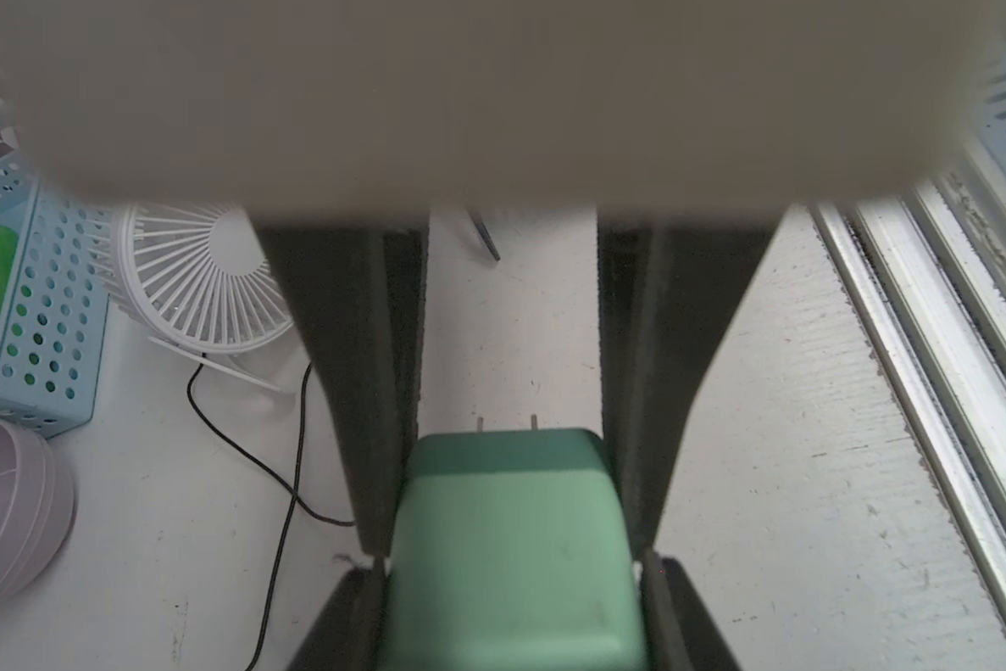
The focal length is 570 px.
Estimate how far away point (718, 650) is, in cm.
6.6
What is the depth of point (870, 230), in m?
0.297
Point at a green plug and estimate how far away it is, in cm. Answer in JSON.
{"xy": [513, 601], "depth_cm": 7.5}
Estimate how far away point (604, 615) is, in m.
0.073
